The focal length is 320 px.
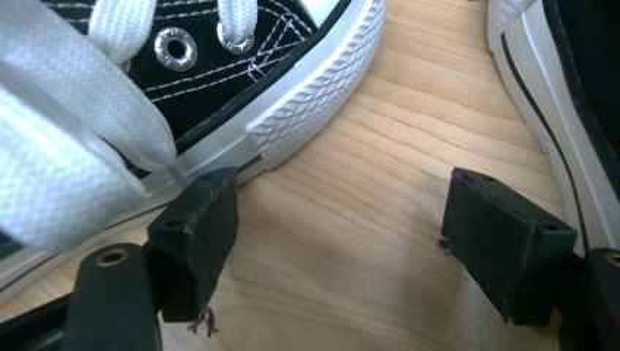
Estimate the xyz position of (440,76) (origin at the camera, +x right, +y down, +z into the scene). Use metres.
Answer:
(0.058, -0.044, 0.140)

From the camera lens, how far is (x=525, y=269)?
0.06 meters

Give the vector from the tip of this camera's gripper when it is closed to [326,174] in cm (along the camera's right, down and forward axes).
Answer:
(-0.3, -0.7, 0.5)

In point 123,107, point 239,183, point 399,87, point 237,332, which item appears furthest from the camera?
point 399,87

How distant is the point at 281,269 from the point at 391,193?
46 millimetres

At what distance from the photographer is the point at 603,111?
0.293 feet

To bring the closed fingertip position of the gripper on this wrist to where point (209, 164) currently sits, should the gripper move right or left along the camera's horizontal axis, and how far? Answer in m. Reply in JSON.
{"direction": "left", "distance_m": 0.038}

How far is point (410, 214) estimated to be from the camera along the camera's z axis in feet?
0.36

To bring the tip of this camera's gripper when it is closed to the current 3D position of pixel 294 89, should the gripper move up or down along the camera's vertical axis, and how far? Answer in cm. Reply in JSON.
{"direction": "up", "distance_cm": 3.3}

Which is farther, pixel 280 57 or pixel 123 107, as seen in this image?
pixel 280 57

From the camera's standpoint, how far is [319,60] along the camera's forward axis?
102mm

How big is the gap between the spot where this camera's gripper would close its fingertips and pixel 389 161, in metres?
0.03

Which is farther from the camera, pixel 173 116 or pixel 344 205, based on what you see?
pixel 344 205

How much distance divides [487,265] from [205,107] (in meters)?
0.08

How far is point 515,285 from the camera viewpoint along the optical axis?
6.6cm

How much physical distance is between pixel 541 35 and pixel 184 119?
0.405 feet

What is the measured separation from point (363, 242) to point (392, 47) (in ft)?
0.32

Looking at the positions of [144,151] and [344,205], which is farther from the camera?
[344,205]

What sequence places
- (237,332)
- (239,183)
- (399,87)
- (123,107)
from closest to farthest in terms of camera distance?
(123,107) < (237,332) < (239,183) < (399,87)

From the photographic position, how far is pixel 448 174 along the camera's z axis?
0.383 ft

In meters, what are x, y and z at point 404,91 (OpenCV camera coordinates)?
(0.041, -0.036, 0.136)

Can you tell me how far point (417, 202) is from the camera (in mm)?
111

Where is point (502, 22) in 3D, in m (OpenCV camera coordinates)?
(0.081, -0.064, 0.133)

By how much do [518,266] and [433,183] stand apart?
53 millimetres

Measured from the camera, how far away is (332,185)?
115 mm

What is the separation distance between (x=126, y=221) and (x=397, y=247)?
0.08m

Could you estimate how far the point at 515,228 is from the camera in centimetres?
6.6
